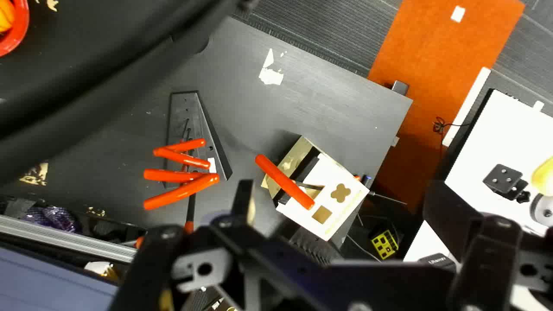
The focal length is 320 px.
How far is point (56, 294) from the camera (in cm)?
60.6
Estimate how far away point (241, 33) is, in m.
0.65
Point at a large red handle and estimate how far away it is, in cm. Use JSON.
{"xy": [264, 162], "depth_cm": 53.0}
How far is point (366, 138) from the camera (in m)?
0.78
